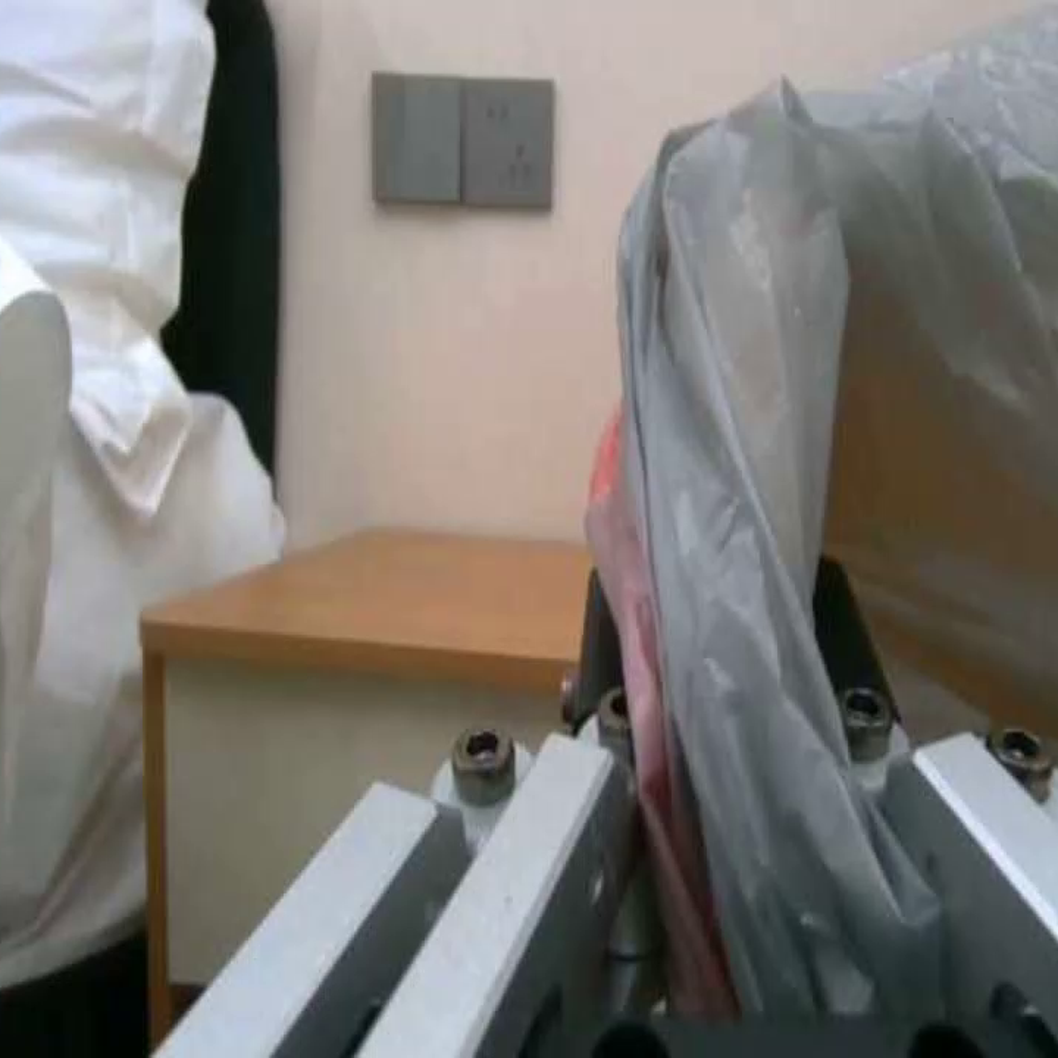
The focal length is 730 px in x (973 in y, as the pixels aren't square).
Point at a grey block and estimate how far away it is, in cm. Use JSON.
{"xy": [413, 108], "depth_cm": 67.0}
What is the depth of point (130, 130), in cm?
52.2
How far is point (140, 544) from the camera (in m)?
0.49
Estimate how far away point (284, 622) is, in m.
0.37
